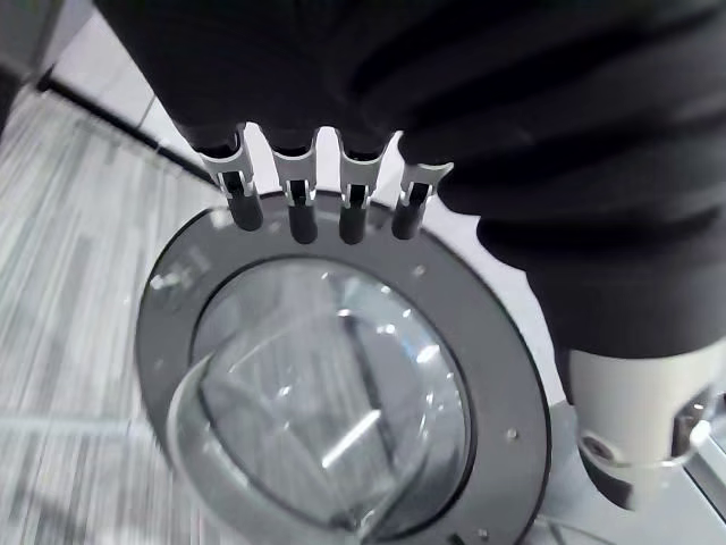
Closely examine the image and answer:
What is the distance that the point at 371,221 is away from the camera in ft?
0.910

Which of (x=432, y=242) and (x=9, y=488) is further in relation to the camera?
(x=9, y=488)

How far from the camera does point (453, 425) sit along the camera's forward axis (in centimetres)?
28.1

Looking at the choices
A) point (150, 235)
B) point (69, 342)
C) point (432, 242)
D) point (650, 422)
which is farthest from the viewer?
point (150, 235)

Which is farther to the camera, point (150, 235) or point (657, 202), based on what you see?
point (150, 235)

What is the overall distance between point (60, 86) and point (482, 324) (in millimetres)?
1322

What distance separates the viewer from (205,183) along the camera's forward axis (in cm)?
116.4

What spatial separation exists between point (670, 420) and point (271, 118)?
15.7 centimetres

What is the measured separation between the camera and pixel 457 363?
280mm

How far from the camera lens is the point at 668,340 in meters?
0.093

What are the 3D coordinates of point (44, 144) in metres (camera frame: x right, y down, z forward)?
(-0.787, -0.334, 0.815)

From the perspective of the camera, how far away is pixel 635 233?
0.071 metres

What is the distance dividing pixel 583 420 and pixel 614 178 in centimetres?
10.9

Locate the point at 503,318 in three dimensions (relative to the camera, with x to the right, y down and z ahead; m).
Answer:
(0.101, 0.027, 0.261)

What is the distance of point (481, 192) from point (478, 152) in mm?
10

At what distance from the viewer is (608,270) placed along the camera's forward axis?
0.080 m

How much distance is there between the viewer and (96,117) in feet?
3.244

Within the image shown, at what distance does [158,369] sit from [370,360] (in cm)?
24.8

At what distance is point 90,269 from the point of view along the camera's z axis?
71.8 centimetres

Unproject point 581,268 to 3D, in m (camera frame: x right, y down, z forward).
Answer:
(0.050, -0.004, 0.081)

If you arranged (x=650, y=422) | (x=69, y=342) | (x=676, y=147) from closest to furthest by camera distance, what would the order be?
(x=676, y=147) < (x=650, y=422) < (x=69, y=342)

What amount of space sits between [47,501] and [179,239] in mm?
459

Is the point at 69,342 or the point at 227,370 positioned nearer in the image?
the point at 227,370
